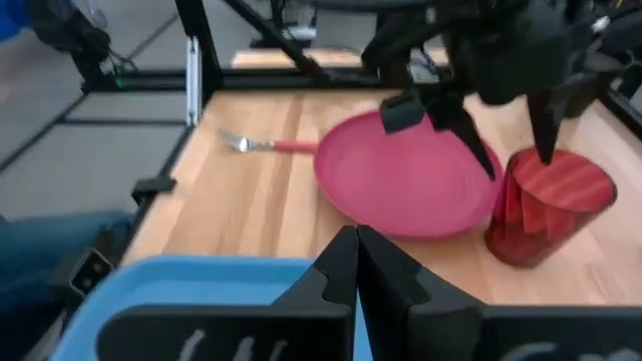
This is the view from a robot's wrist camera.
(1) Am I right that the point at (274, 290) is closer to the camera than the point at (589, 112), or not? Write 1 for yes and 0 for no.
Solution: 1
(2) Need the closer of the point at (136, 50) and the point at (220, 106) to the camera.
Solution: The point at (220, 106).
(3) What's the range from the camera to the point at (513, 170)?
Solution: Roughly 31.4 cm.
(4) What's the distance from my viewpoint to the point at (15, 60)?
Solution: Roughly 274.6 cm.
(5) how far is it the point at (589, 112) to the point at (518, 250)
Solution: Roughly 37.0 cm.
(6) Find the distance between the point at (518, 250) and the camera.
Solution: Roughly 33.3 cm.
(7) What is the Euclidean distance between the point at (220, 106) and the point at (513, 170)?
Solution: Roughly 49.8 cm.
